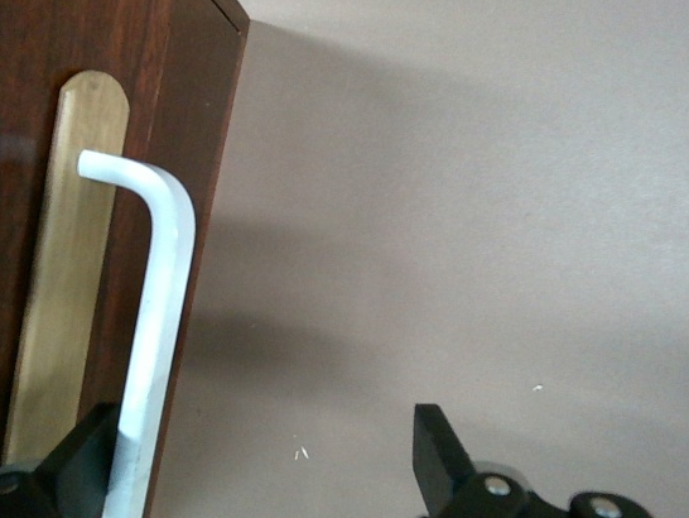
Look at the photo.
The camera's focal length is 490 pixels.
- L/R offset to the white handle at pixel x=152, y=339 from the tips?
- My estimate is 29 millimetres left.
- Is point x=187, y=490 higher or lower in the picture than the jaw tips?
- Point x=187, y=490 is lower in the picture.
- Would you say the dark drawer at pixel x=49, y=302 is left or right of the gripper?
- For the dark drawer at pixel x=49, y=302, it's left.
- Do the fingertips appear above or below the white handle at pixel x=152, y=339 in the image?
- In the image, the fingertips are below the white handle at pixel x=152, y=339.
